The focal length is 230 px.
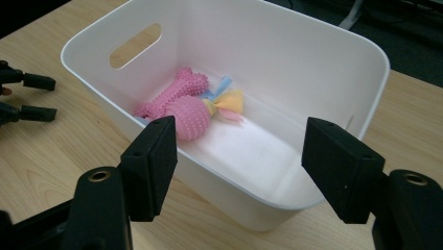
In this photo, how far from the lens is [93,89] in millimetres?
180

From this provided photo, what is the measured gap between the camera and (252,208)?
0.157m

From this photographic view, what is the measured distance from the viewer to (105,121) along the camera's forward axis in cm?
34.4

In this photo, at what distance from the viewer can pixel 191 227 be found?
10.25 inches

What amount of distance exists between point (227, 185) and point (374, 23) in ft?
5.944

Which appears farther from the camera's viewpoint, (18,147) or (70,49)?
(18,147)

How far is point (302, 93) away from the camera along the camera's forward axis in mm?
287

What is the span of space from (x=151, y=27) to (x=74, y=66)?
0.284 meters

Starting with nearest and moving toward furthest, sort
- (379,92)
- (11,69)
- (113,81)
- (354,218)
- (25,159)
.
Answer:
(354,218)
(379,92)
(113,81)
(25,159)
(11,69)

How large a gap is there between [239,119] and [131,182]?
26.3cm

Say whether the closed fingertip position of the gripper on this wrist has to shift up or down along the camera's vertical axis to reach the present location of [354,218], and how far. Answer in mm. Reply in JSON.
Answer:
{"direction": "down", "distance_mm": 25}

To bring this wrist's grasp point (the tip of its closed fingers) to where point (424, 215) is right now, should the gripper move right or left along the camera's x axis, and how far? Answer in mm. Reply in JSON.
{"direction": "right", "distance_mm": 38}

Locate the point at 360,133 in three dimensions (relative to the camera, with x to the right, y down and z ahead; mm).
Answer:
(94, 6, 153)

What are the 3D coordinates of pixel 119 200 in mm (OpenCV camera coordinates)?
(-25, 19, 56)

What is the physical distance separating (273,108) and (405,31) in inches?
64.76

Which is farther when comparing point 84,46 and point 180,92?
point 180,92

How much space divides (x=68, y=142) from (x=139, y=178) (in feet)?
1.057

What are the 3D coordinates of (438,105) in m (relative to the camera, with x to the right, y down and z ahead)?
(0.330, -0.029, 0.343)

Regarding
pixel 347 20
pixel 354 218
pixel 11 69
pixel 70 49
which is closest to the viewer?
pixel 354 218

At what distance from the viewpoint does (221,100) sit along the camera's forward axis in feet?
1.032

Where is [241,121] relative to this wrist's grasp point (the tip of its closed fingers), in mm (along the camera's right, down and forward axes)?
(21, -11, 213)

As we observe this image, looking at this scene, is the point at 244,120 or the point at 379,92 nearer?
the point at 379,92

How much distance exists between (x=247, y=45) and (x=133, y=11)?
140 mm

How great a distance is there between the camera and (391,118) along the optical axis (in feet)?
1.092

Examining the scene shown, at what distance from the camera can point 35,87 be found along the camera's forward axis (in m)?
0.363

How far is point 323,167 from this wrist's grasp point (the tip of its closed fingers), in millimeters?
41

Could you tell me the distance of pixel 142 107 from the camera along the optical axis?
0.312m
